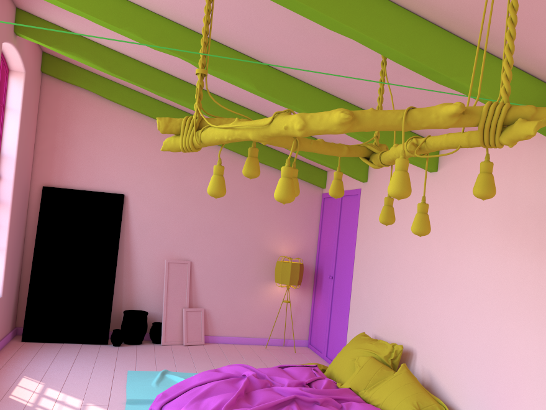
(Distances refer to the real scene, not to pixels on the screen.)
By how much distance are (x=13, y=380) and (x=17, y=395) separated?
0.53m

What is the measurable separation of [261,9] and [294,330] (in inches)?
239

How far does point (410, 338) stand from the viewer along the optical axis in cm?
579

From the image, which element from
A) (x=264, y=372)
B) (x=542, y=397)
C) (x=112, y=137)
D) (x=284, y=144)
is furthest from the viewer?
(x=112, y=137)

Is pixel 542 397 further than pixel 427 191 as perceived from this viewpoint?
No

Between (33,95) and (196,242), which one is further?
(196,242)

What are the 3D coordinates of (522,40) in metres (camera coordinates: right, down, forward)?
(1.47, -0.97, 3.25)

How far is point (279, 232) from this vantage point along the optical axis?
9035mm

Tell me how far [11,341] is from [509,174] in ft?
22.1

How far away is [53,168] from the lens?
27.1 feet

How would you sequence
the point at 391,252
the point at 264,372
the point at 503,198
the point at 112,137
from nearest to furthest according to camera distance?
the point at 503,198 → the point at 264,372 → the point at 391,252 → the point at 112,137

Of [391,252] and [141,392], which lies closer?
[141,392]

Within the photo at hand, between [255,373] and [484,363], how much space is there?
2108 millimetres

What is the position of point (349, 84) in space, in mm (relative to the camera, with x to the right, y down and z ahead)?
(685, -1078, 4951)

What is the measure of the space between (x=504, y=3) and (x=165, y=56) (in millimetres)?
4082

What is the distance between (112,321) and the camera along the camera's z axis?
8.41 metres

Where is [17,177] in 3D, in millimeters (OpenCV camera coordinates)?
(-3327, -353, 7292)

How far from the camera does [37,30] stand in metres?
6.50

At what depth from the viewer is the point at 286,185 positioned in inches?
101

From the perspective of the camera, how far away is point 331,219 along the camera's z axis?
8.71 meters

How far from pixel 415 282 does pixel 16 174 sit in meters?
5.19

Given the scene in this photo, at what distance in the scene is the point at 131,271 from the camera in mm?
8490

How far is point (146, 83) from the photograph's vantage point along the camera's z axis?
6.77 m
